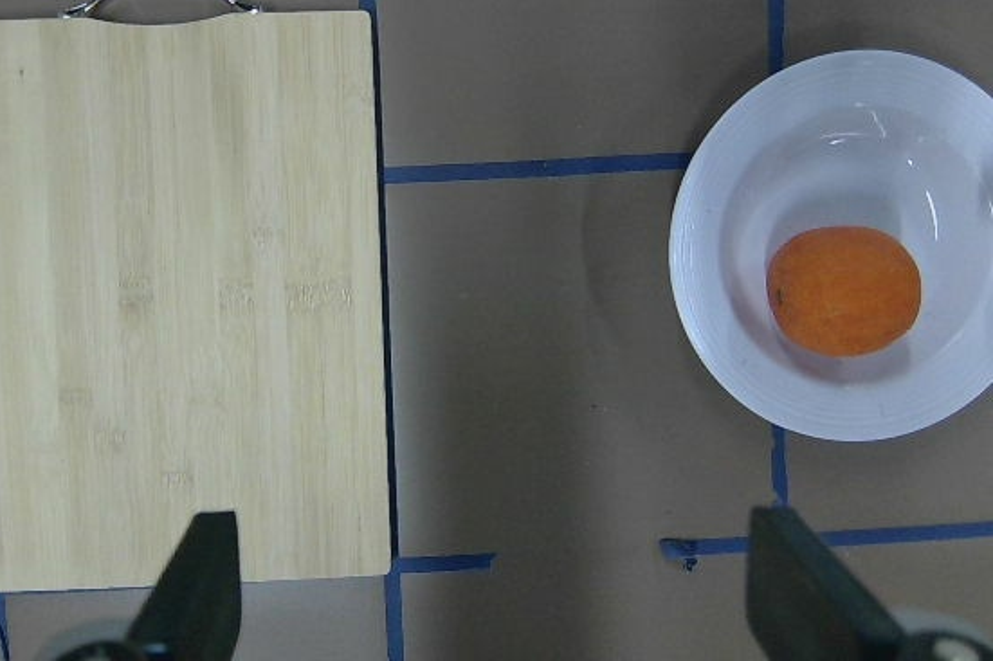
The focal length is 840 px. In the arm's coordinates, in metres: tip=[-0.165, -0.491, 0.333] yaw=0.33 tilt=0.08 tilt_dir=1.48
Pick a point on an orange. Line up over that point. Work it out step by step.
Orange: pixel (842, 283)
Where the gripper would land: (427, 307)
Error right in the image: about 0.219 m
Error up in the image: about 0.015 m
Image right, in the arm's axes = (cos(yaw), sin(yaw)) = (cos(0.33), sin(0.33)) = (0.946, 0.324)
Image up, in the arm's axes = (-sin(yaw), cos(yaw)) = (-0.324, 0.946)
Move = error right * image right + error up * image up = 0.219 * (0.946, 0.324) + 0.015 * (-0.324, 0.946) = (0.202, 0.085) m
New position = tip + move = (-0.165, -0.491) + (0.202, 0.085) = (0.037, -0.406) m
Distance to move = sqrt(0.202^2 + 0.085^2) = 0.219 m
Lined up to begin with (within 0.02 m)? 0.219 >= 0.02, so no
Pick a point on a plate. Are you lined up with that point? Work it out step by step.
Plate: pixel (874, 139)
Where the gripper would land: (427, 307)
Error right in the image: about 0.263 m
Error up in the image: about 0.094 m
Image right, in the arm's axes = (cos(yaw), sin(yaw)) = (cos(0.33), sin(0.33)) = (0.946, 0.324)
Image up, in the arm's axes = (-sin(yaw), cos(yaw)) = (-0.324, 0.946)
Move = error right * image right + error up * image up = 0.263 * (0.946, 0.324) + 0.094 * (-0.324, 0.946) = (0.218, 0.174) m
New position = tip + move = (-0.165, -0.491) + (0.218, 0.174) = (0.053, -0.317) m
Distance to move = sqrt(0.218^2 + 0.174^2) = 0.279 m
Lined up (within 0.02 m)? 0.279 >= 0.02, so no
